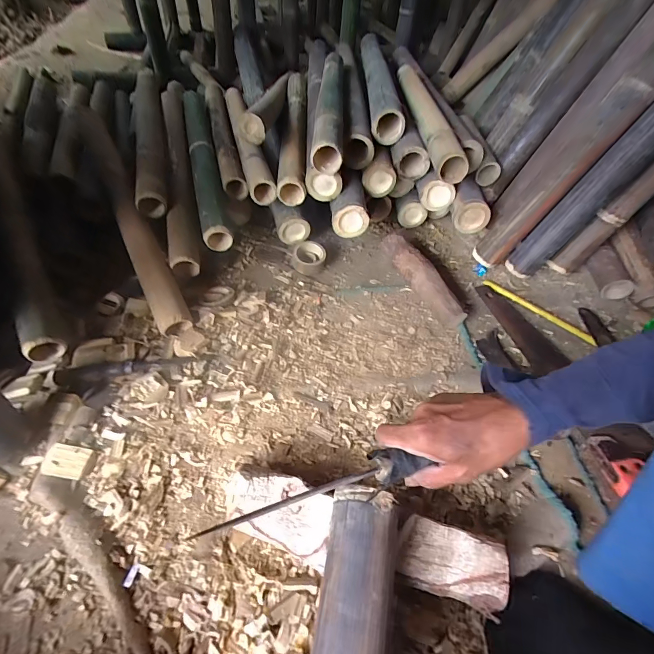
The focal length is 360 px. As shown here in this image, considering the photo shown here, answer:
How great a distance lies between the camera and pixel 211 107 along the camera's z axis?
3.325 ft

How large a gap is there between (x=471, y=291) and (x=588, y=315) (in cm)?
24.1

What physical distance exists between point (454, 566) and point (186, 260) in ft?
2.036

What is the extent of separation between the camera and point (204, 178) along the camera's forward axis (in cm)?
78.7

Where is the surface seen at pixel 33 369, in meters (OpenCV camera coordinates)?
(-0.462, 0.067, 0.569)

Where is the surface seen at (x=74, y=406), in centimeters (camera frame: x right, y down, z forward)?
(-36.8, 11.6, 52.6)

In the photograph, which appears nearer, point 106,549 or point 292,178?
point 106,549

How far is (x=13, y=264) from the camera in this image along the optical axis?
0.599 meters

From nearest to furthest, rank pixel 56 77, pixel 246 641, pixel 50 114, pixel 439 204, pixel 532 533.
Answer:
pixel 246 641, pixel 532 533, pixel 439 204, pixel 50 114, pixel 56 77

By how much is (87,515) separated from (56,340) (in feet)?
0.883

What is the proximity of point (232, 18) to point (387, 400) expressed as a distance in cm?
149.1

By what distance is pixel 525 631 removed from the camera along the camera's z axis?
1.330 ft

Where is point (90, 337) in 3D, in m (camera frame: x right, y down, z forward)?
(-0.411, 0.018, 0.629)

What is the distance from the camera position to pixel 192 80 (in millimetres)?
1332

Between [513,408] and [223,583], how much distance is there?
378 millimetres

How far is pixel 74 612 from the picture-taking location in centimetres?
39.6

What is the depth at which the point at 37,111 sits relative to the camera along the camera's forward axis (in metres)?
1.019

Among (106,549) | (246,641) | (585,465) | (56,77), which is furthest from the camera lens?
(56,77)

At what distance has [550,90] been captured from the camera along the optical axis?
2.680ft

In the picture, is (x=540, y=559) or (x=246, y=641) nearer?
(x=246, y=641)

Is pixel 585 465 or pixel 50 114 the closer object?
pixel 585 465

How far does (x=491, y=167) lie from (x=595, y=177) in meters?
0.210

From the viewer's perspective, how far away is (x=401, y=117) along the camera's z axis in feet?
2.579
